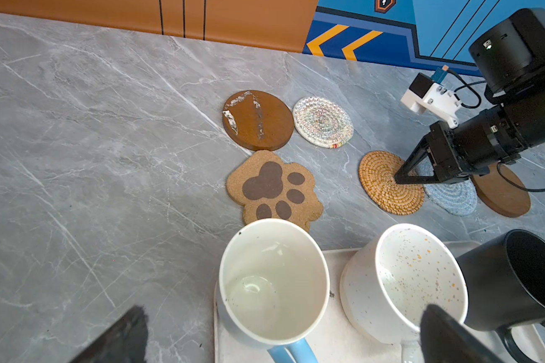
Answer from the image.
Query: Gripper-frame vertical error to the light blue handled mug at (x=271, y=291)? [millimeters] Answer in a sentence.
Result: The up/down offset of the light blue handled mug at (x=271, y=291) from the tool axis, in the gripper's own frame, is 159 millimeters down.
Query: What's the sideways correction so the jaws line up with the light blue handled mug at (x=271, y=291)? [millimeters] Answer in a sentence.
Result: Laterally, the light blue handled mug at (x=271, y=291) lies away from the gripper tips by 12 millimeters left.
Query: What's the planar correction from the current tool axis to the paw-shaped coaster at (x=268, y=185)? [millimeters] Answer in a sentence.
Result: The alignment correction needed for the paw-shaped coaster at (x=268, y=185) in gripper coordinates is 18 millimeters left and 101 millimeters down.
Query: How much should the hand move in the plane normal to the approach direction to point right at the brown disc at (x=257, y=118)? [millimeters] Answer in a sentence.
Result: The in-plane displacement from the gripper axis to the brown disc at (x=257, y=118) amounts to 37 millimeters left and 46 millimeters down.
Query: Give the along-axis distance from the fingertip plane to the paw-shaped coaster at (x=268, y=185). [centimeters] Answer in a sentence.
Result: The axial distance from the jaws to the paw-shaped coaster at (x=268, y=185) is 25.3 centimeters.
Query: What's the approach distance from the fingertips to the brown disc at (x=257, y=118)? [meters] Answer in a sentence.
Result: In the gripper's forward direction, the gap from the tips to the brown disc at (x=257, y=118) measures 0.344 meters.
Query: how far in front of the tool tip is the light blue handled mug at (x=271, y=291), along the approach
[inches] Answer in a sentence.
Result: The remaining forward travel before the fingers are even with the light blue handled mug at (x=271, y=291) is 5.8 inches.
